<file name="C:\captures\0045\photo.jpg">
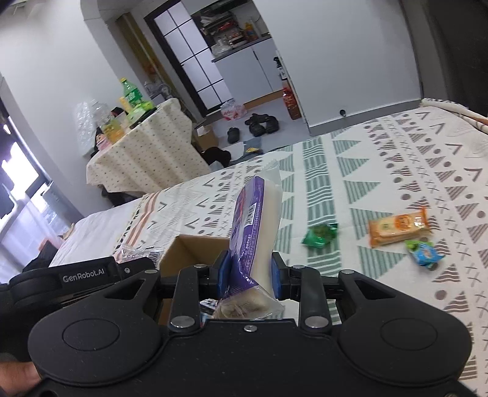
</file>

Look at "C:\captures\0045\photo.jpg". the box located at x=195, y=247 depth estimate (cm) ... 36.9
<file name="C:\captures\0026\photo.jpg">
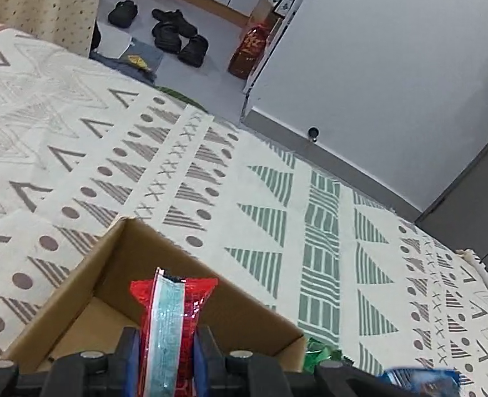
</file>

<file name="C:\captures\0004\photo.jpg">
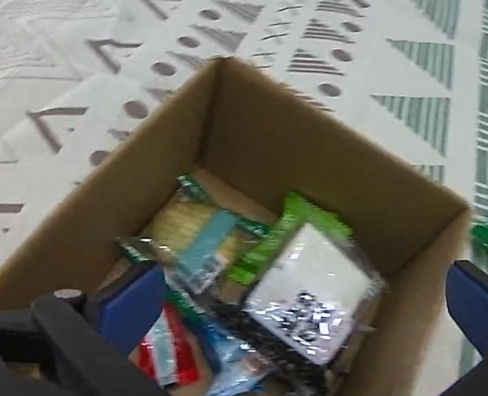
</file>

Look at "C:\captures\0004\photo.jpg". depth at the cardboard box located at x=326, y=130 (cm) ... 24.3
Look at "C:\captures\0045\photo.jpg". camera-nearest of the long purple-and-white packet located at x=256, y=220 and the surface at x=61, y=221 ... long purple-and-white packet located at x=256, y=220
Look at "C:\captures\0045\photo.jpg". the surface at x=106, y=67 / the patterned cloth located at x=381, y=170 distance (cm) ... 189.8
